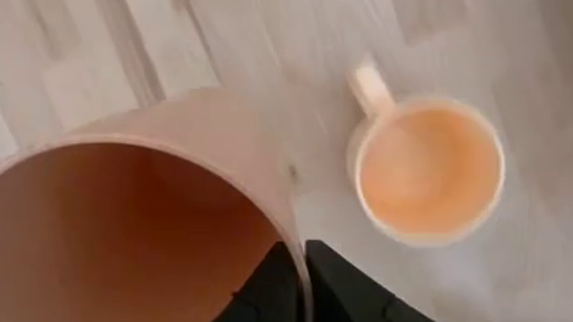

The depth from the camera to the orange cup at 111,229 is 6.0 inches.
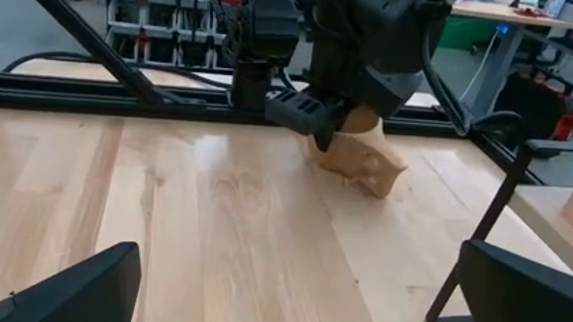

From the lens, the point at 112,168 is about 19.1 inches away.
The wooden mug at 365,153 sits 21.0 inches from the camera.
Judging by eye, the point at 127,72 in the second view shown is 22.3 inches from the camera.
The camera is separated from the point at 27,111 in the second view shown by 22.0 inches.
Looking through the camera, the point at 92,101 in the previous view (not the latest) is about 14.1 inches away.
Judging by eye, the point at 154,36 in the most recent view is 83.1 inches from the camera.
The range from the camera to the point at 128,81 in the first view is 14.0 inches.
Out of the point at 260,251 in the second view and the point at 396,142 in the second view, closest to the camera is the point at 260,251 in the second view.
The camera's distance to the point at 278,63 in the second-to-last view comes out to 13.7 inches.
